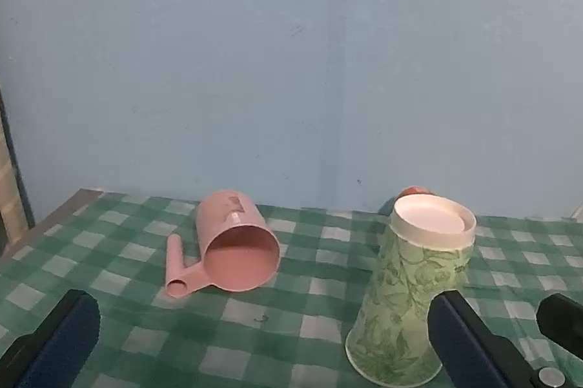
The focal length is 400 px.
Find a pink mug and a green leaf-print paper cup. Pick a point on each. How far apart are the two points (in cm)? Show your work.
Pink mug: pixel (240, 255), depth ≈ 40.3 cm
Green leaf-print paper cup: pixel (430, 235), depth ≈ 22.5 cm
Gap in the image plane ≈ 13.3 cm
Depth gap = 40.3 - 22.5 = 17.8 cm
Total distance = √(gap in the image plane² + depth gap²) = √(13.3² + 17.8²) = 22.2 cm
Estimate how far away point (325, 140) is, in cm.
51.1
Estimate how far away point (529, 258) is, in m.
0.422
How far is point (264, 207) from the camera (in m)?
0.549
